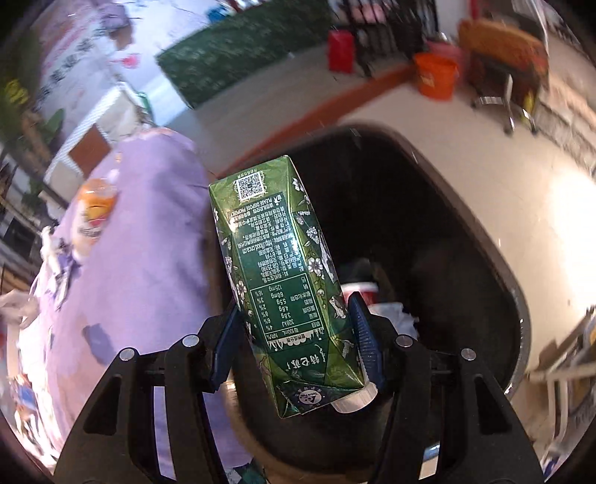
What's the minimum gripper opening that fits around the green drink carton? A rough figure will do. 5 cm
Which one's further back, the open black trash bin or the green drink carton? the open black trash bin
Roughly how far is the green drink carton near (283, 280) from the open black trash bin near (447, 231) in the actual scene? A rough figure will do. 14 cm
